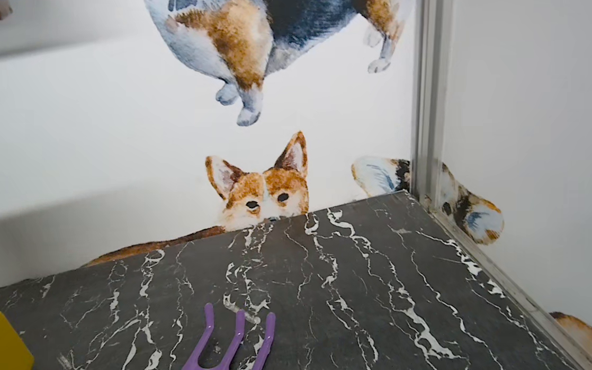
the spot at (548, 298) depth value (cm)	33
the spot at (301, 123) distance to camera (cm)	53
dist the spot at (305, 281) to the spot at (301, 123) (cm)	22
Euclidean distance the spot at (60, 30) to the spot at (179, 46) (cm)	13
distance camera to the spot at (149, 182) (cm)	51
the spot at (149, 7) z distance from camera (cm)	44
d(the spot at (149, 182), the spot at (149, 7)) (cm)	20
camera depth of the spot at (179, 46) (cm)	46
